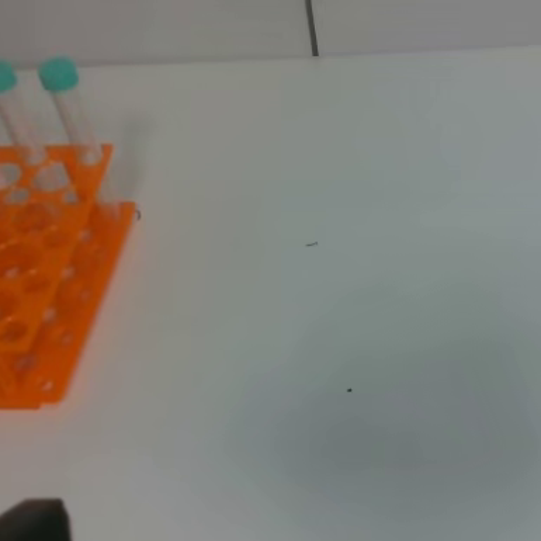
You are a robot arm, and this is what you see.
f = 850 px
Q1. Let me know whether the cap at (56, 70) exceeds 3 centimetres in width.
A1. No.

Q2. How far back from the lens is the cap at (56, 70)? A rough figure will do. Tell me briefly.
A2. About 41 centimetres from the camera.

